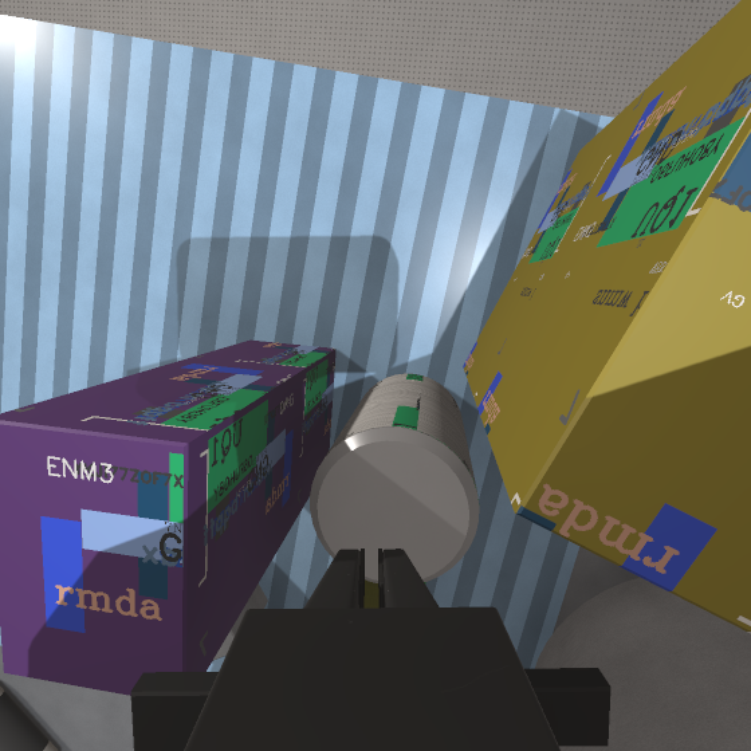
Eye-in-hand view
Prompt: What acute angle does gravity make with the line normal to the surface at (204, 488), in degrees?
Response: 90

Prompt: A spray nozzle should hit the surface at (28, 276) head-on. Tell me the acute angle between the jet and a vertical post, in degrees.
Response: 0

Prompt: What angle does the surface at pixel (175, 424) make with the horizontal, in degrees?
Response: 90

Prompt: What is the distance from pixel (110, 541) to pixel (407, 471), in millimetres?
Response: 97

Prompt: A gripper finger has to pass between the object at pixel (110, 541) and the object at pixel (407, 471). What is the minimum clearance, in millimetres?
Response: 16

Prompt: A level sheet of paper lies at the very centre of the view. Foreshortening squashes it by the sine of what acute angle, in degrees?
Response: 78

